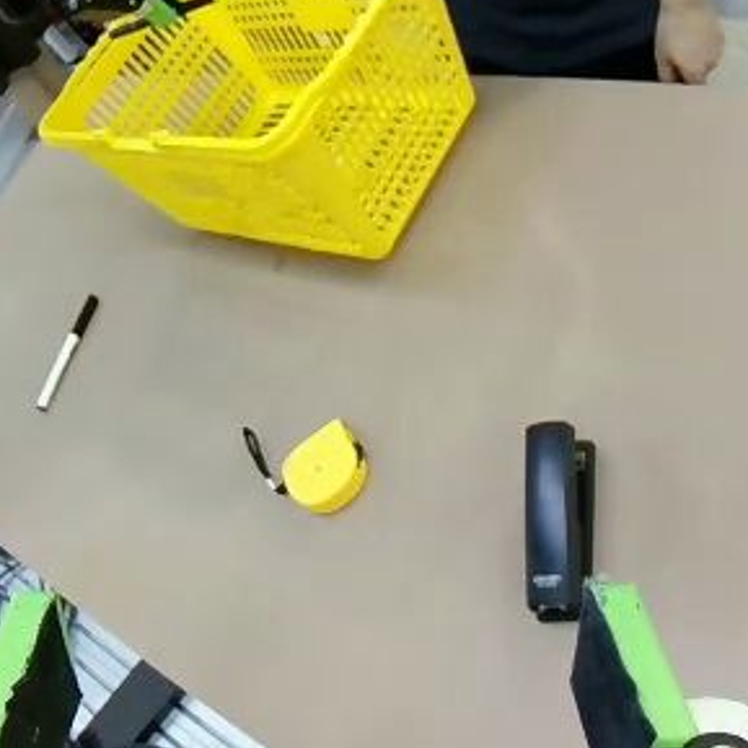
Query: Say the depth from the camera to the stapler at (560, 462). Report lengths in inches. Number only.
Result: 21.2
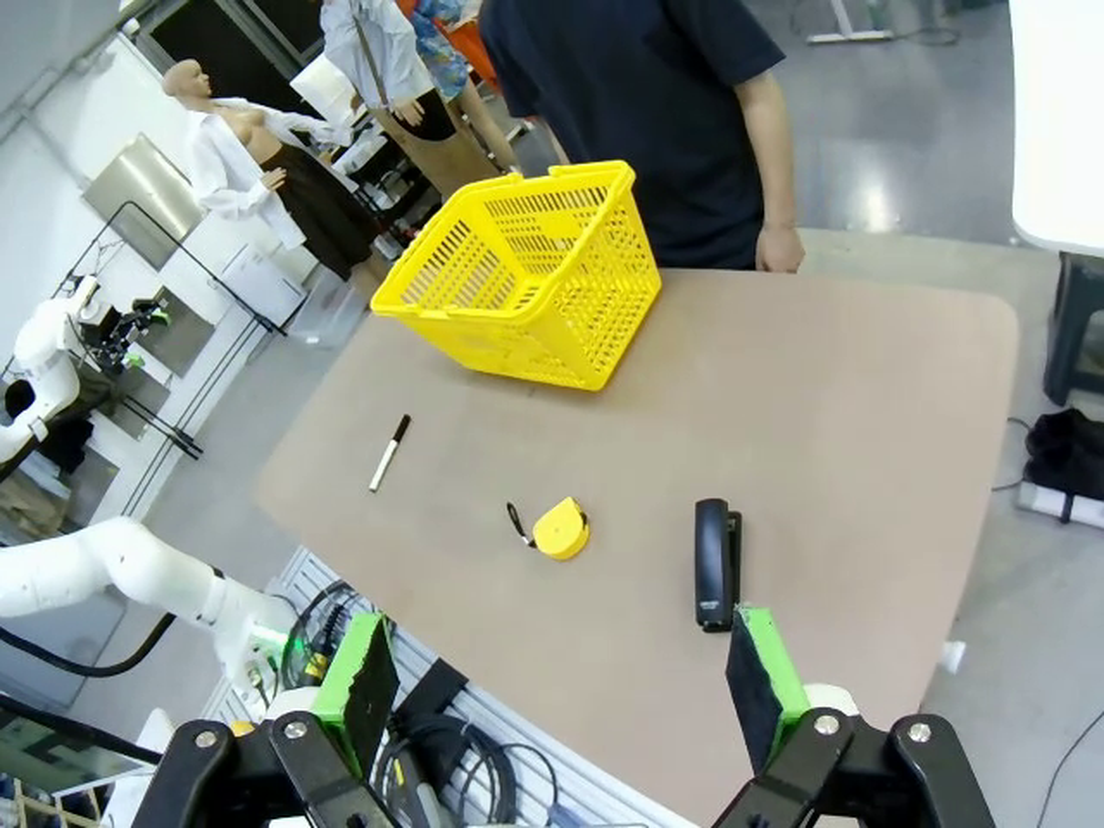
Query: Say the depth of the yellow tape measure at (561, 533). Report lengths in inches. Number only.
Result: 26.2
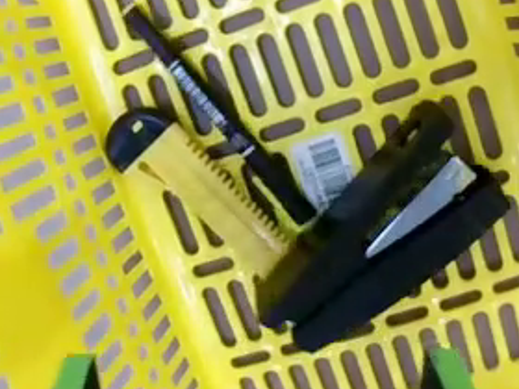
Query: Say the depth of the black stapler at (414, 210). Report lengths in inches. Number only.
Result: 10.8
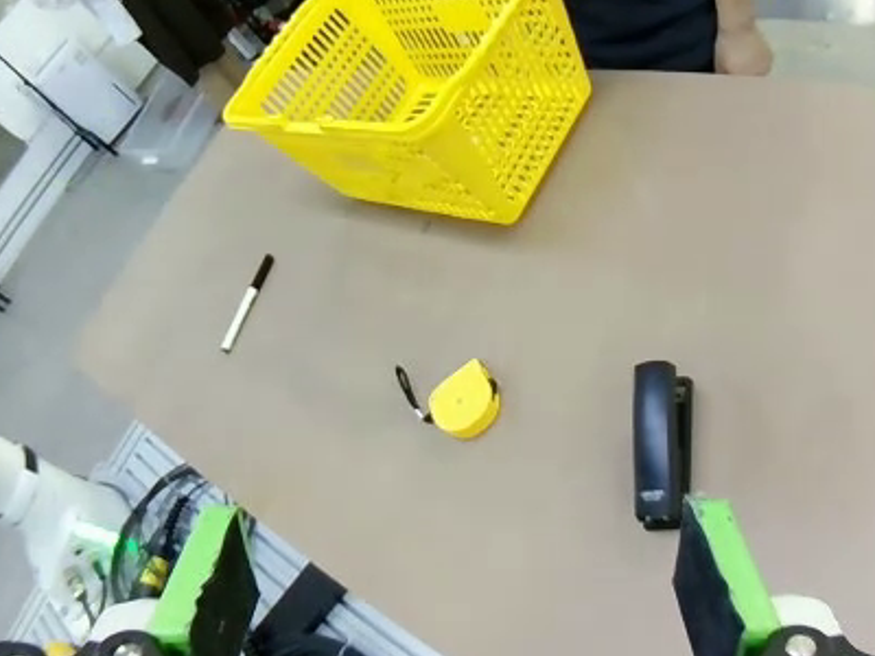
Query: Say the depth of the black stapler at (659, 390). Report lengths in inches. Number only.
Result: 21.3
